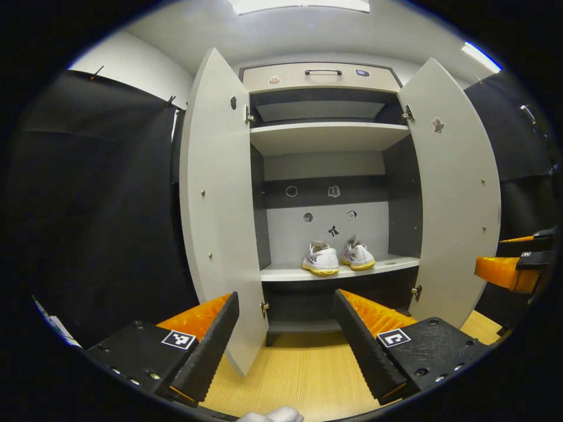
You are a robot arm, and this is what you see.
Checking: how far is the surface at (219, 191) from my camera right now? 0.291 metres
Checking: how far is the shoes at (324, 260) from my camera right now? 0.440 metres
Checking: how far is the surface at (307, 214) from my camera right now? 0.689 metres
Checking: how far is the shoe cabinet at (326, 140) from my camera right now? 0.547 metres
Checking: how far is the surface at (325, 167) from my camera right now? 0.674 metres
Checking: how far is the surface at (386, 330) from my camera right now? 0.073 metres
